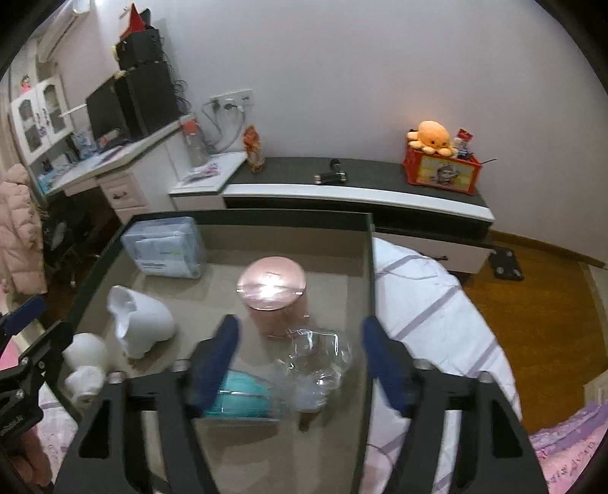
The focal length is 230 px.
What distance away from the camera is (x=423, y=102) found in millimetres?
769

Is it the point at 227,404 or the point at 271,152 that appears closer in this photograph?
the point at 227,404

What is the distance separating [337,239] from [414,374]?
0.16 metres

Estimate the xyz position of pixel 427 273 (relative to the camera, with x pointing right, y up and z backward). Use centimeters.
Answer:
(12.8, -1.3, -21.1)

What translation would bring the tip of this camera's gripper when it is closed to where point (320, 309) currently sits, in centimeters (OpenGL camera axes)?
(1.7, -0.5, -6.8)

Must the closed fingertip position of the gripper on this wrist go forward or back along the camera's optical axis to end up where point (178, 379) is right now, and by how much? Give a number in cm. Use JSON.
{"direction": "back", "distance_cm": 6.4}

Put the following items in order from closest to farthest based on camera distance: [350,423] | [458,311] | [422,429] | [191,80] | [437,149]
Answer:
[422,429] < [350,423] < [458,311] < [437,149] < [191,80]

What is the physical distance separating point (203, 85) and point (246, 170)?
0.56 m

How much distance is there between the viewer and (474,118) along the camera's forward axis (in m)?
0.72

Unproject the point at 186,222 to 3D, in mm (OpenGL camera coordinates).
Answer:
(-110, 38, -207)

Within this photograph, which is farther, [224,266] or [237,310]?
[224,266]

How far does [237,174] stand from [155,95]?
2.058 feet

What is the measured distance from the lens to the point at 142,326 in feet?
0.49

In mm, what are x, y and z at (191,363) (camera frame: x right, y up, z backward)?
(-40, -38, -74)

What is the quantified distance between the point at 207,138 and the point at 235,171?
13.15 inches

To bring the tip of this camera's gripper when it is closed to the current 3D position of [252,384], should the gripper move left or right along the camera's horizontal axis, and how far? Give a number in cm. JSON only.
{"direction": "left", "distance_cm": 2.9}

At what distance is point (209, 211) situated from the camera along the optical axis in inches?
8.66

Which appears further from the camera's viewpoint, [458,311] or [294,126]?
[294,126]

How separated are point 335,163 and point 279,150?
33.3 centimetres

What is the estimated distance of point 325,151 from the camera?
3.570ft

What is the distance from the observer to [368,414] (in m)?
0.10

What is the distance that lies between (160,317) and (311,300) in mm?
132

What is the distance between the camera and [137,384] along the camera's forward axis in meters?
0.06

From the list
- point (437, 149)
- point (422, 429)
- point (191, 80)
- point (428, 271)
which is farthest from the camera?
point (191, 80)

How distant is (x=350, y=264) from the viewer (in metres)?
0.22

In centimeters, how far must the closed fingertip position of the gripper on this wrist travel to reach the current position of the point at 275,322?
3.3

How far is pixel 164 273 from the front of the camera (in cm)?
22.5
